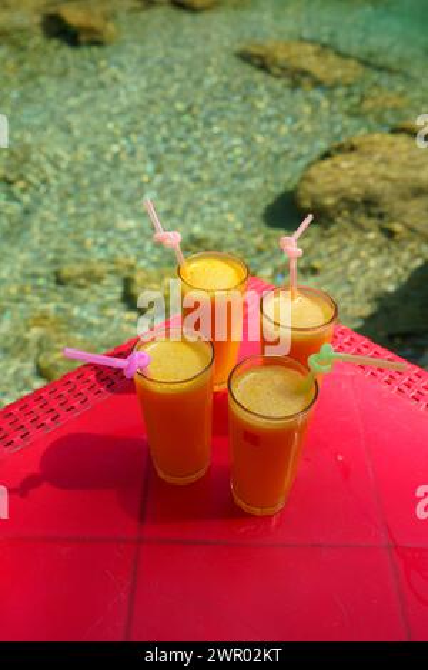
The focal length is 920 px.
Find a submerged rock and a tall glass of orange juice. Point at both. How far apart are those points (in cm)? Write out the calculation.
Submerged rock: pixel (303, 63), depth ~ 266.3 cm
Tall glass of orange juice: pixel (267, 429), depth ~ 80.1 cm
Offset across the image ~ 89.2 cm
Depth offset = 266.3 - 80.1 = 186.2 cm
Distance = sqrt(offset across the image**2 + depth offset**2) = sqrt(89.2**2 + 186.2**2) = 206.5 cm
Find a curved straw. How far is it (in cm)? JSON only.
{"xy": [110, 361], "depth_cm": 78.7}
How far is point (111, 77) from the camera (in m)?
2.55
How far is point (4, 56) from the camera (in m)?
2.66
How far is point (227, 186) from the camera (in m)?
2.09
